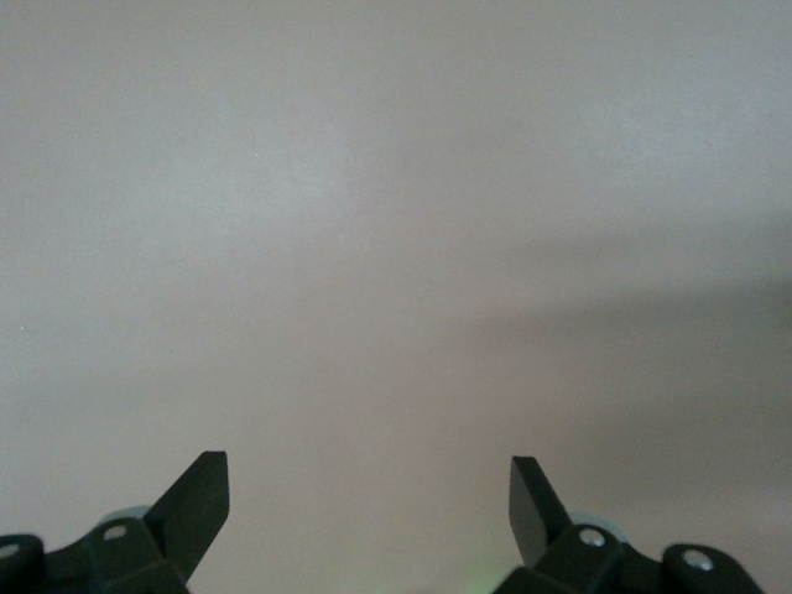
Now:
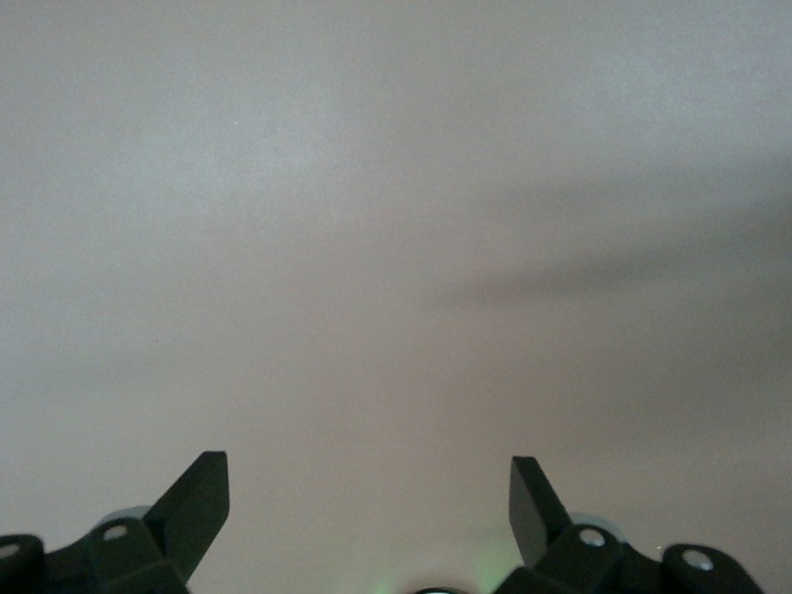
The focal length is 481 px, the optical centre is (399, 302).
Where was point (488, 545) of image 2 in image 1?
[479, 561]
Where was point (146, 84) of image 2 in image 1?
[178, 119]
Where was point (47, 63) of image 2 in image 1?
[93, 100]
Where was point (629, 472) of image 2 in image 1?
[615, 491]
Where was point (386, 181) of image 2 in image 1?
[390, 210]
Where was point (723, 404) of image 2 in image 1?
[703, 426]
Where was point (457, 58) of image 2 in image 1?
[456, 103]
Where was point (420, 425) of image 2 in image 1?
[416, 439]
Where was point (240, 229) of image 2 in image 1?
[255, 250]
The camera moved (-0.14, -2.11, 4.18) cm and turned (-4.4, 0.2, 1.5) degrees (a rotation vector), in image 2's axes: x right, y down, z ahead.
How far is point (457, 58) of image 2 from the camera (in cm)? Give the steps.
Match in image 1: (456, 103)
Lens distortion: small
Without the rotation = (456, 103) rotated by (4.4, -0.2, -1.5) degrees = (450, 57)
Parallax in x = 450 - 457 = -7 px, too small to triangulate
Depth by eye ≈ 48.0 cm
